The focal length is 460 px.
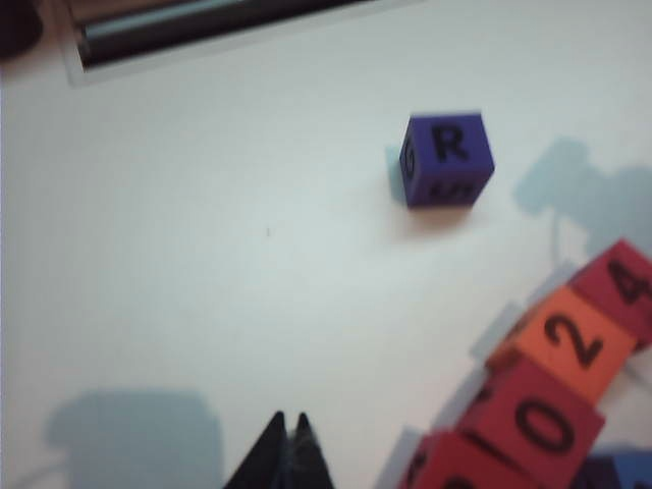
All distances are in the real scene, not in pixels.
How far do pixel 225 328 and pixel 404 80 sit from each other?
260mm

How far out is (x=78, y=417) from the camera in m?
0.276

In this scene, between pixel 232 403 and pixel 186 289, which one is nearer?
pixel 232 403

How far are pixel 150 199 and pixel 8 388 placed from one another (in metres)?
0.150

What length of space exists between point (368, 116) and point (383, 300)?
0.162 m

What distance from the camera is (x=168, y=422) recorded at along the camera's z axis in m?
0.276

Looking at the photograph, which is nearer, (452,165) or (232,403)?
(232,403)

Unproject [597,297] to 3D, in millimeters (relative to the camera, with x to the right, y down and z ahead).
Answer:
(151, 30, 268)

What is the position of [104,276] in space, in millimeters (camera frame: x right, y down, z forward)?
(-157, 21, 316)

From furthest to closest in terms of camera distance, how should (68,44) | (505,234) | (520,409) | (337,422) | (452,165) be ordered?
1. (68,44)
2. (505,234)
3. (452,165)
4. (337,422)
5. (520,409)

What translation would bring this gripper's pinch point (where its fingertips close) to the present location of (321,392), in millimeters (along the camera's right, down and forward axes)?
(1, 53, 192)

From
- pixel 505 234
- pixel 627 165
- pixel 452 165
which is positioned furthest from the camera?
pixel 627 165

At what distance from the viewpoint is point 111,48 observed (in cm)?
41.1

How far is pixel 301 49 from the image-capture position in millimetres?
418

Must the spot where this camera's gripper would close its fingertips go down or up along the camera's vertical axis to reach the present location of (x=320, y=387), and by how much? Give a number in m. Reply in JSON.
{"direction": "down", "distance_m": 0.050}

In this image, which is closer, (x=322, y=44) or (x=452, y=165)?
(x=452, y=165)

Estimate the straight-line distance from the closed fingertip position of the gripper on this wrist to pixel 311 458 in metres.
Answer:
0.014

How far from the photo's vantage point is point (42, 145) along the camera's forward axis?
1.191ft

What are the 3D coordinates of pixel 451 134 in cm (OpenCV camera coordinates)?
(8.0, -7.6, 31.7)

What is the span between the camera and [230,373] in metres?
0.290

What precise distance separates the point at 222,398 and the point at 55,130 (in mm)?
255

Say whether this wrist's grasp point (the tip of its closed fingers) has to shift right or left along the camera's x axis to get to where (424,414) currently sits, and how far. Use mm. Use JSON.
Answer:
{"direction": "right", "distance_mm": 64}

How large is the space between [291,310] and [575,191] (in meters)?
0.237

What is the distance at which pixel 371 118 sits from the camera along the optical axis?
1.265ft

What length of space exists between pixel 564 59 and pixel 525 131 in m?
0.099

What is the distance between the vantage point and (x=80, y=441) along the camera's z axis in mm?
270

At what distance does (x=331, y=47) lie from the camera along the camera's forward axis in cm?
42.1
